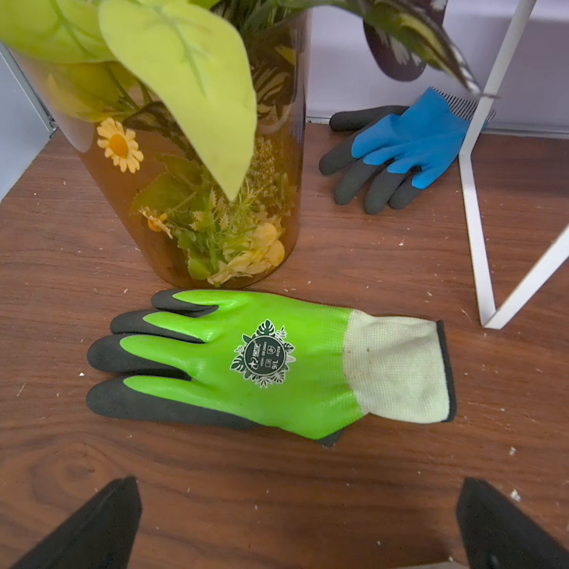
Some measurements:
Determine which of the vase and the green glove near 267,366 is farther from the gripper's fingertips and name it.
The vase

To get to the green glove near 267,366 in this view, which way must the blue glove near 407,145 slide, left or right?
Left

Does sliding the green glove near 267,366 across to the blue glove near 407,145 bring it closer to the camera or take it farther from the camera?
Farther

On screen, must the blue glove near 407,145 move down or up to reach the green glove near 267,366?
Down

